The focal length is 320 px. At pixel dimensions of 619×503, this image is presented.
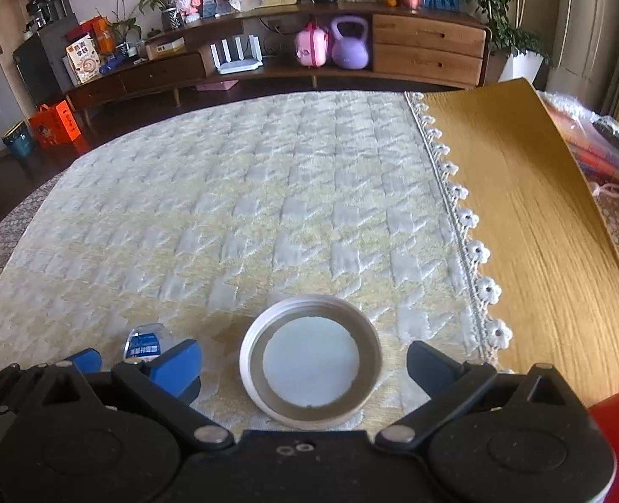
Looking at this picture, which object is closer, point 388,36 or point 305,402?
point 305,402

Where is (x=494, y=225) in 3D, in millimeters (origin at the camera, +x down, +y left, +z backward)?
(-24, -162, -243)

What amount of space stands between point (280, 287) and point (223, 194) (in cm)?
12.5

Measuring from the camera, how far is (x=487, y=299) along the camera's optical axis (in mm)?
200

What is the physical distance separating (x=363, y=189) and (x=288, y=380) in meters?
0.18

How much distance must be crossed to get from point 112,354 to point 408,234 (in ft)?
0.82

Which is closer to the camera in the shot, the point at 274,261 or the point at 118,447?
the point at 118,447

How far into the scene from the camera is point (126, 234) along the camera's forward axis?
27.6cm

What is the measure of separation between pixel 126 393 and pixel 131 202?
0.29 meters

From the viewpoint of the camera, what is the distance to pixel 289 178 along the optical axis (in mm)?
298

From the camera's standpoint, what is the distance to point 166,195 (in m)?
0.31

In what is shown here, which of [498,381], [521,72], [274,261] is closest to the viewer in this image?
[498,381]

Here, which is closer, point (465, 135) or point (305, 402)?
point (305, 402)

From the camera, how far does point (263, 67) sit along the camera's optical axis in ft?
4.78

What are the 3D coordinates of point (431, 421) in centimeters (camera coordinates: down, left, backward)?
(3.6, -2.6, -5.8)

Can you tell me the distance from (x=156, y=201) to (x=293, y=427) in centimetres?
26.1

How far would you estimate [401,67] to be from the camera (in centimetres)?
123.9

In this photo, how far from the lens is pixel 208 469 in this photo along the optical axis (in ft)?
0.14

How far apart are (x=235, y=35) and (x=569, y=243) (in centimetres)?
175.1

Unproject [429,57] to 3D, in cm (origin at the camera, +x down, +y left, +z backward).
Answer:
(-88.1, -53.7, -116.2)

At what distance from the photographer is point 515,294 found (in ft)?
0.66

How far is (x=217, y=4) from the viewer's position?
132.3cm

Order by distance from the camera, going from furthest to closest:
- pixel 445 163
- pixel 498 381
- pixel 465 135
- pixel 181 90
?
1. pixel 181 90
2. pixel 465 135
3. pixel 445 163
4. pixel 498 381
